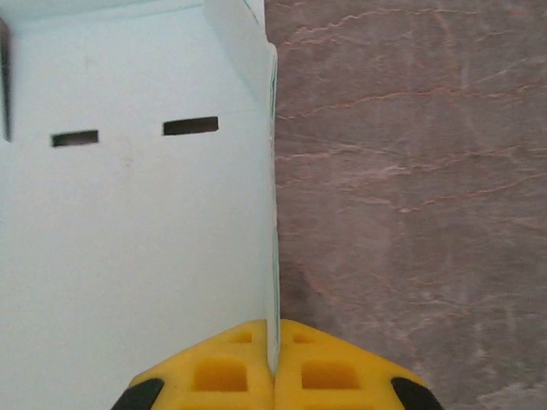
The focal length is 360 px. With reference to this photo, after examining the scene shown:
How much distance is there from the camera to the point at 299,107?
0.486ft

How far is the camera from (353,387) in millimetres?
70

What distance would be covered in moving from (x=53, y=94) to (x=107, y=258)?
2.59 inches

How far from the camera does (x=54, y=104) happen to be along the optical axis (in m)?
0.14

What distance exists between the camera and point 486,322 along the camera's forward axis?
151mm

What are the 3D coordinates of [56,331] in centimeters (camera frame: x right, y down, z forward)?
(-7.7, 4.5, 12.9)

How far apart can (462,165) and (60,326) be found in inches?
6.67

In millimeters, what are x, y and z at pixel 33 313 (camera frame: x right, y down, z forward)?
(-86, 39, 129)

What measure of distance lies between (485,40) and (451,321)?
12.3cm

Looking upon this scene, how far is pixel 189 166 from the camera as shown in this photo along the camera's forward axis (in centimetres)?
13.4

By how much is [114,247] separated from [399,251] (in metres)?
0.11

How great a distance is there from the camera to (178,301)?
0.13m

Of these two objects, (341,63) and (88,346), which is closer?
(88,346)

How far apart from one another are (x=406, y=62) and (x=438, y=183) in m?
0.05

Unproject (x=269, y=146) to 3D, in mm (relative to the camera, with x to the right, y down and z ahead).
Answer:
(-1, -22, 136)

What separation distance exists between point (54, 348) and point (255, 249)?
0.08m

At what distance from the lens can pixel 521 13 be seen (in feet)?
0.52

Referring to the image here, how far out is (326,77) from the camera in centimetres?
15.0

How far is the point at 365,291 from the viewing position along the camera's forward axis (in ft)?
0.48

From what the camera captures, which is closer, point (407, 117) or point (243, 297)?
point (243, 297)
